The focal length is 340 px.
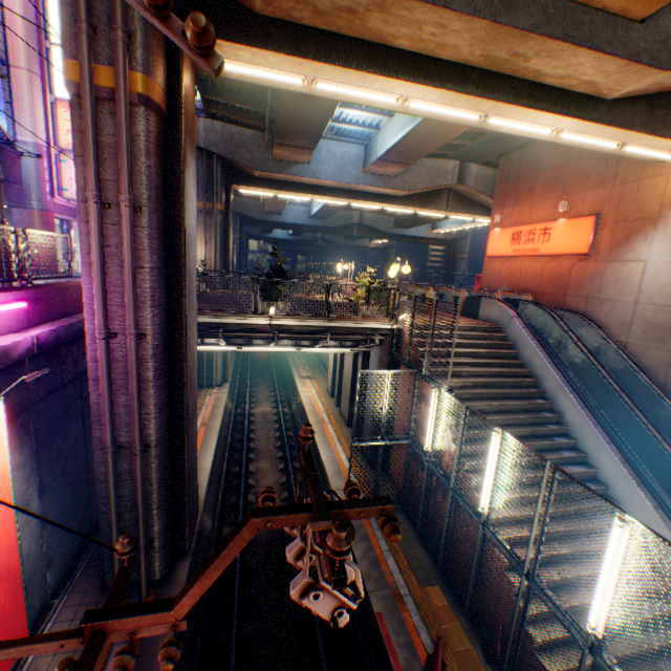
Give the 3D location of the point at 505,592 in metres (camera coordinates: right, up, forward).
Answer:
(3.66, -5.53, 7.21)

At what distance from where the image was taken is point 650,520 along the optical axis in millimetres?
8070

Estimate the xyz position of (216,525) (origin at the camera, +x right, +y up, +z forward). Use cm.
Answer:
(-409, -654, 1152)

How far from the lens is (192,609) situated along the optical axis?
8.59 metres

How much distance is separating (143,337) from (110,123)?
404 centimetres

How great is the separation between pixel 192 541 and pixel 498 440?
28.6 ft

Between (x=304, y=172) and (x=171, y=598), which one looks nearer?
(x=171, y=598)

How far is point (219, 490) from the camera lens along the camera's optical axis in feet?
44.6

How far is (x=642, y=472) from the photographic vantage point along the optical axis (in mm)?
9938

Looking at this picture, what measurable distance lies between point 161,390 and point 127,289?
93.5 inches

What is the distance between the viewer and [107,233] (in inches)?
259

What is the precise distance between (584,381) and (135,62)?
15.1 meters

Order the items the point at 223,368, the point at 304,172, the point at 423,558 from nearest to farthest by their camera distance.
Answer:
the point at 423,558 < the point at 304,172 < the point at 223,368

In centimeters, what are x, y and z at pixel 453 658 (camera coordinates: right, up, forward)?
(251, -689, 714)

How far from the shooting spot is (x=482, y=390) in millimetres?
10562

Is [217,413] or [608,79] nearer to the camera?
[608,79]

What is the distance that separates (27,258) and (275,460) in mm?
12226

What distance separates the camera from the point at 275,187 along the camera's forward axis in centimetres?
2073

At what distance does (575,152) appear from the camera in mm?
15078

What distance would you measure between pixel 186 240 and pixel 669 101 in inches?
552

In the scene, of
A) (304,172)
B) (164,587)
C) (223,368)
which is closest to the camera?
(164,587)

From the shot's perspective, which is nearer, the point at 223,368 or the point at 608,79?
the point at 608,79

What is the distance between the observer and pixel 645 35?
759cm
